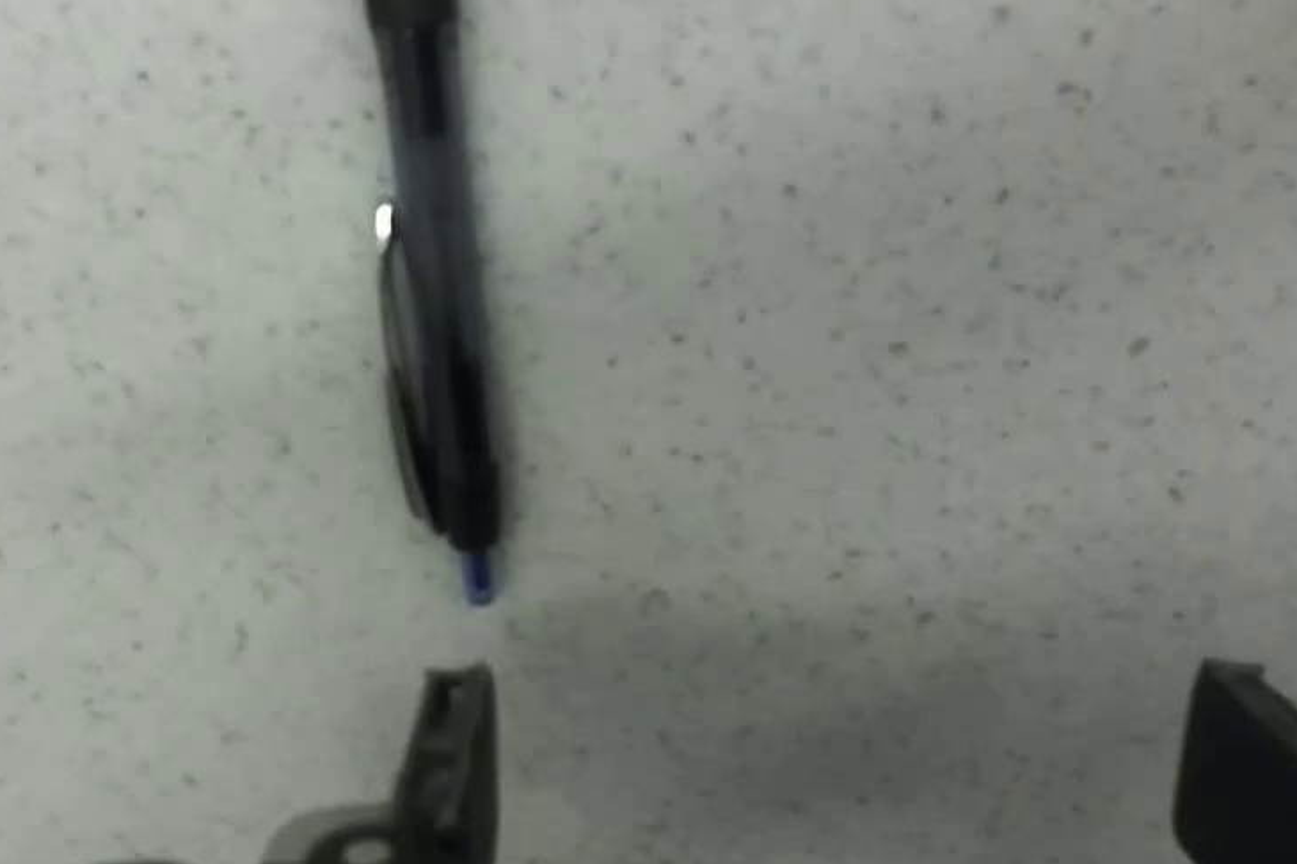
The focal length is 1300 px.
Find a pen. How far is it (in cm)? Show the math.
Pixel: (439, 253)
Opposite edges: (381, 262), (478, 254)
Apparent span = sqrt((478 - 381)^2 + (262 - 254)^2) = 97 px
True span ≈ 1.4 cm
Distance = focal length * true span / apparent span = 1300 * 1.4 / 97 = 18.8 cm
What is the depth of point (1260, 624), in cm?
20.7
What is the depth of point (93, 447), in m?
0.193
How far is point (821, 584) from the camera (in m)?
0.204
